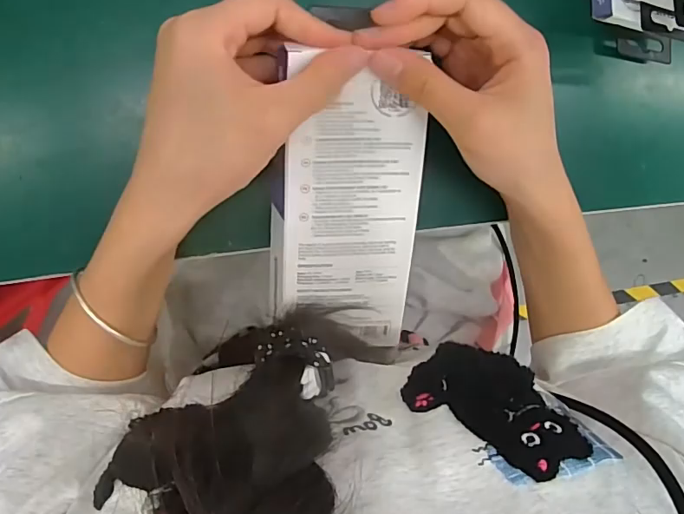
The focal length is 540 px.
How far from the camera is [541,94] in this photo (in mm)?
228

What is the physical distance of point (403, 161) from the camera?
0.876 feet

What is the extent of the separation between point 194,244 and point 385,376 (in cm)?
13.6

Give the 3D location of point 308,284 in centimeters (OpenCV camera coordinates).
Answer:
(-1.8, 1.5, 29.3)

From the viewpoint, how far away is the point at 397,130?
0.849 ft

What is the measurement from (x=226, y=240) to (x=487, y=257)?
254mm

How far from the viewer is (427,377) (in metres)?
0.241

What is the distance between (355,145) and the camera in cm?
25.8

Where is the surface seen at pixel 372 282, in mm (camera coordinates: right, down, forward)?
(17, 14, 299)

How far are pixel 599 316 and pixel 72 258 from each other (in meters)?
0.326

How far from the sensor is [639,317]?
326 millimetres

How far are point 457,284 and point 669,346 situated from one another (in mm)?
175

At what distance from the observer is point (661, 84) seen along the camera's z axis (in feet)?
1.024

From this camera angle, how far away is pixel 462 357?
0.838 ft

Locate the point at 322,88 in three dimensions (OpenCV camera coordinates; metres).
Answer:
(-0.008, -0.072, 0.221)

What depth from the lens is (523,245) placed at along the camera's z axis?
11.92 inches
